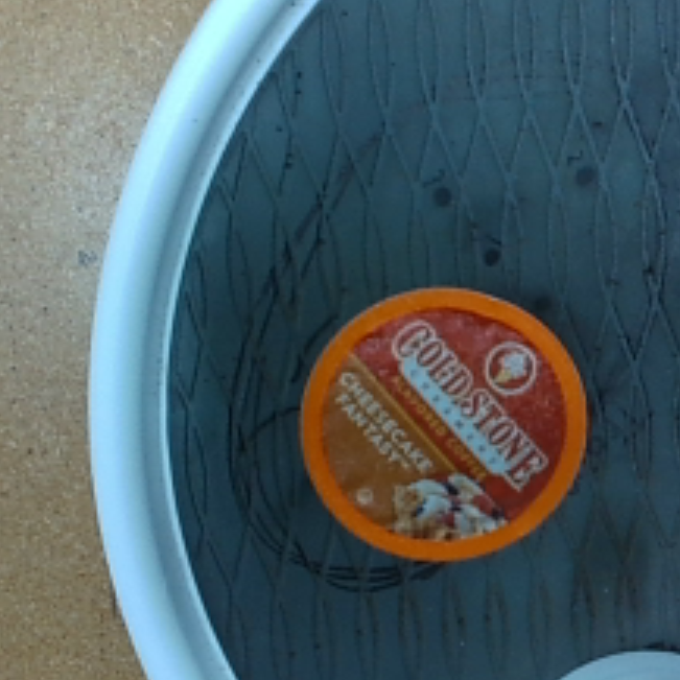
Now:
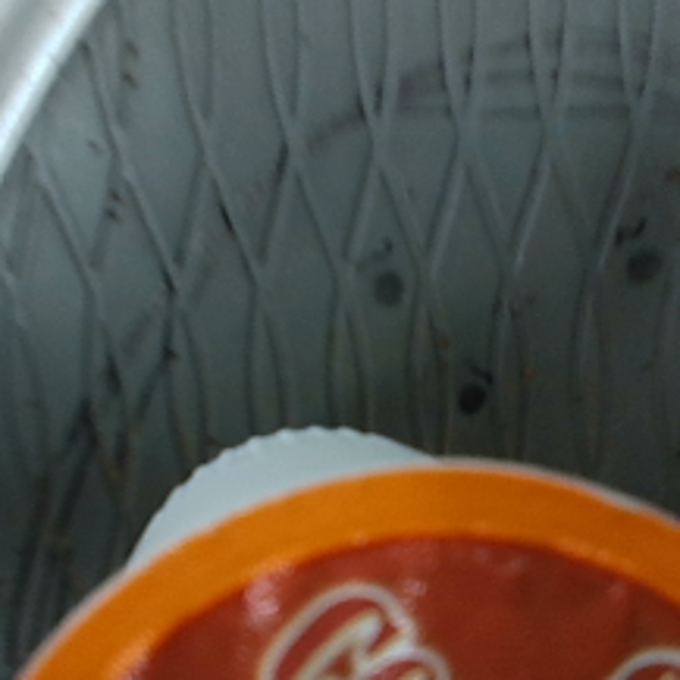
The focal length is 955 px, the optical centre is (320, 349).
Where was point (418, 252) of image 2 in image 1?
[458, 176]
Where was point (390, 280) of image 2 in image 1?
[443, 192]
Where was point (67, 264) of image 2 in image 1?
[264, 194]
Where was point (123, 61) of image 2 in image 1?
[296, 82]
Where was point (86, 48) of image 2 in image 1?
[276, 77]
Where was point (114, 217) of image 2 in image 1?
[289, 166]
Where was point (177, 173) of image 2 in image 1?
[323, 140]
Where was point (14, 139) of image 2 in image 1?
[237, 128]
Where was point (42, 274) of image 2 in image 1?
[250, 200]
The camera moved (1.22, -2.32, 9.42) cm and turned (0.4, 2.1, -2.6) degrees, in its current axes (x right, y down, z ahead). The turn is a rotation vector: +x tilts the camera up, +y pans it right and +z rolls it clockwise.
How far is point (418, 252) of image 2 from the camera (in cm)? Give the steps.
Same point in image 1: (458, 176)
Lens distortion: small
Without the rotation = (458, 176) rotated by (-0.4, -2.1, 2.6) degrees = (430, 189)
Shift in y = 189 - 252 = -63 px
Pixels from centre = 189 - 349 = -160 px
Depth = (focal length * move down - pixels from centre * move ahead) / shift = (955 * (-2.32) - (-160) * 9.42) / (-63) = (-2215.6 - (-1507.2)) / (-63) = -708.4 / (-63) = 11.2 cm
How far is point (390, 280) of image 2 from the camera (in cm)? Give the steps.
Same point in image 1: (443, 192)
Lens distortion: small
Without the rotation = (443, 192) rotated by (-0.4, -2.1, 2.6) degrees = (414, 204)
Shift in y = 204 - 280 = -76 px
Pixels from centre = 204 - 349 = -145 px
Depth = (focal length * move down - pixels from centre * move ahead) / shift = (955 * (-2.32) - (-145) * 9.42) / (-76) = (-2215.6 - (-1365.9)) / (-76) = -849.7 / (-76) = 11.2 cm
